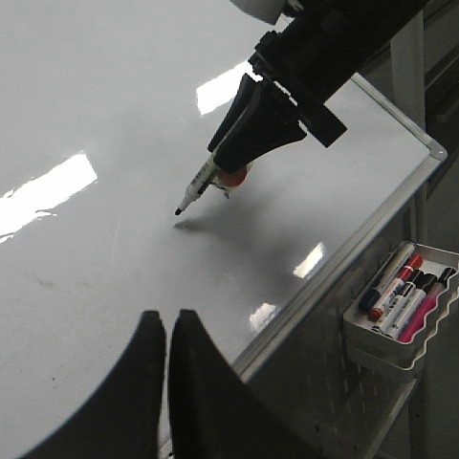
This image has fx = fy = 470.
Which ways, and how much each, should the gripper shift so its fingertips land on the board at pixel <6, 115>, in centimetres? Return JSON. Use signs: + is right and down and forward.
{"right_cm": -14.0, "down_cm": -0.3, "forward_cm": 33.1}
Do you know how far the fingertips are from the marker at pixel <198, 185>, in centimetres? Return JSON.
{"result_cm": 28.7}
